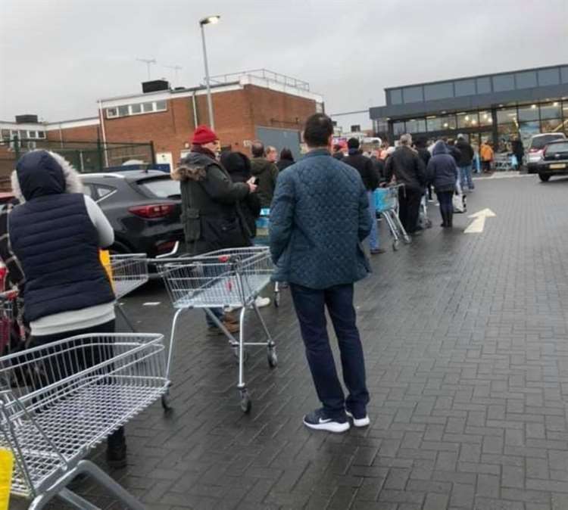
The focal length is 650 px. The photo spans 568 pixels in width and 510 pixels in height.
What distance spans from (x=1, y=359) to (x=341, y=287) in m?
2.03

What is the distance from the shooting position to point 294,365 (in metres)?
5.54

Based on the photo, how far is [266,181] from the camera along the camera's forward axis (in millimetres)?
8672

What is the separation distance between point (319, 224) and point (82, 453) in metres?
1.98

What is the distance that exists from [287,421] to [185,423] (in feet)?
2.41

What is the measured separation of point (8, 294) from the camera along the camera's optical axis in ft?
15.5

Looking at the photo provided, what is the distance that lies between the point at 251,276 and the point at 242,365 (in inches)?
31.7

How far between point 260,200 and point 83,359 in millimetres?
4634

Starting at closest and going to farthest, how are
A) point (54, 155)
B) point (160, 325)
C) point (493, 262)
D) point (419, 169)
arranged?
point (54, 155), point (160, 325), point (493, 262), point (419, 169)

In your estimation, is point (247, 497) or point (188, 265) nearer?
point (247, 497)

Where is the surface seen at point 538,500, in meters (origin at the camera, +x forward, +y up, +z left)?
(3.24, -1.23, -1.28)

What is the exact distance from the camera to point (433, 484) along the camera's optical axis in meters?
3.47

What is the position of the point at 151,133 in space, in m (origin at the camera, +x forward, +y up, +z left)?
(50.97, 9.58, 10.42)

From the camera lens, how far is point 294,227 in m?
4.09

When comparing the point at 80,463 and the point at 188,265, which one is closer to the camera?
the point at 80,463

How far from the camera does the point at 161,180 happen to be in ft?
31.8

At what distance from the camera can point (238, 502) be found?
345 centimetres

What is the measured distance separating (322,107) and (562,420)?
59.9 m

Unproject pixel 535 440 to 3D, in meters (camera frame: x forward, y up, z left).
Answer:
(3.86, -1.11, -1.50)

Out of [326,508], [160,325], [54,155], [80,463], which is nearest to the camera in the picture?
[80,463]

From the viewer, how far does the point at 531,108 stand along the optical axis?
1586 inches

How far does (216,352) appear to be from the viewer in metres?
6.17

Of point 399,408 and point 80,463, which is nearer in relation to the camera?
point 80,463
